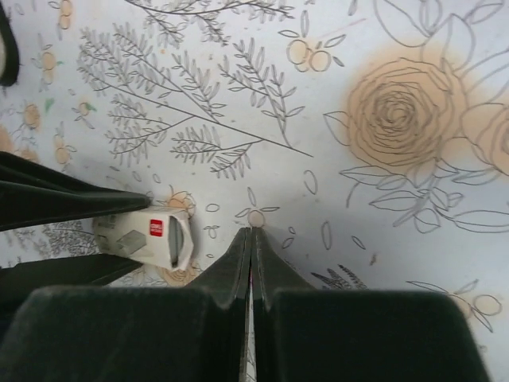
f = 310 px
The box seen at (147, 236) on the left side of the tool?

yep

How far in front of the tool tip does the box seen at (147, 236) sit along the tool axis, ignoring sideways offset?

0.6 cm

